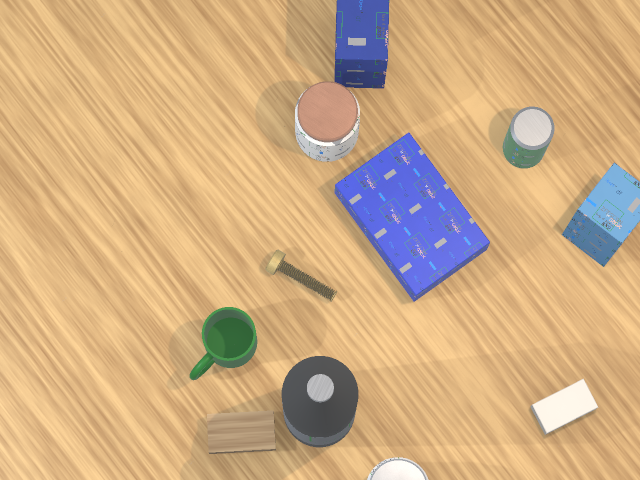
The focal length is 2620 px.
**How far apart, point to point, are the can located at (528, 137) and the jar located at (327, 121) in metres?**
0.24 m

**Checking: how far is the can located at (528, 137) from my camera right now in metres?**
3.13 m

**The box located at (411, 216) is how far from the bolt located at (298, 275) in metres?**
0.16 m

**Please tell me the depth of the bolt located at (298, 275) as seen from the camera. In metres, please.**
3.22 m

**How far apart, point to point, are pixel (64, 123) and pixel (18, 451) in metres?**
0.41 m

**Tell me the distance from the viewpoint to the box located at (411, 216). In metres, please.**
3.19 m

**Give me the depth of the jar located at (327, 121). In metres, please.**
3.14 m

